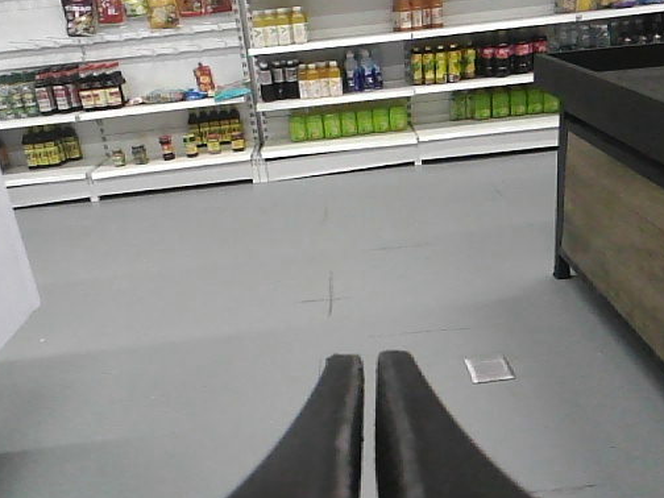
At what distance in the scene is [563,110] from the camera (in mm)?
2017

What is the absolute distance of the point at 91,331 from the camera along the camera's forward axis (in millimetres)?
2296

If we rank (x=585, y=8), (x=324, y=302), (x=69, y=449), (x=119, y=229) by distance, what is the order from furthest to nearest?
1. (x=585, y=8)
2. (x=119, y=229)
3. (x=324, y=302)
4. (x=69, y=449)

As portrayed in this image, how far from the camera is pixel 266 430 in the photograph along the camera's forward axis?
1.675 metres

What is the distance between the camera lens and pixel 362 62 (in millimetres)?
3711

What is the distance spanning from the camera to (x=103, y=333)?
2.266 metres

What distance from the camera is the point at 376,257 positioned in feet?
8.588

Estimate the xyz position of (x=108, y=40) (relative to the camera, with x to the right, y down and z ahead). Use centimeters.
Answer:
(-127.9, -120.2, 382.1)

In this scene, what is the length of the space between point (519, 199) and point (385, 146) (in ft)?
3.117

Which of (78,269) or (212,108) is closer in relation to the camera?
(78,269)

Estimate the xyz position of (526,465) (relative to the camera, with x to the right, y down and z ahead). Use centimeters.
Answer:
(43.0, 48.1, 144.4)

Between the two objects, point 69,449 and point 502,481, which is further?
point 69,449

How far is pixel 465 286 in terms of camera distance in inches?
89.93

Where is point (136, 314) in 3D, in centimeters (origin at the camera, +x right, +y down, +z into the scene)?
(-69.7, 23.3, 237.7)

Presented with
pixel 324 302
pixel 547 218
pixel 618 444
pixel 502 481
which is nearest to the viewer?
pixel 502 481

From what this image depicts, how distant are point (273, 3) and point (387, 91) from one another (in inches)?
33.32

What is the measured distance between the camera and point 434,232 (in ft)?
9.190

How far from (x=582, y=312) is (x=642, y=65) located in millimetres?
806

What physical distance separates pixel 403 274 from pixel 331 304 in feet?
1.078

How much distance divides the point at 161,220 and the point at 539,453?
7.835 feet

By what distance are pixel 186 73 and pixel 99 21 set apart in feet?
1.767

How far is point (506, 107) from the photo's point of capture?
3878 mm

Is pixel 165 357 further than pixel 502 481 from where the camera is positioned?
Yes
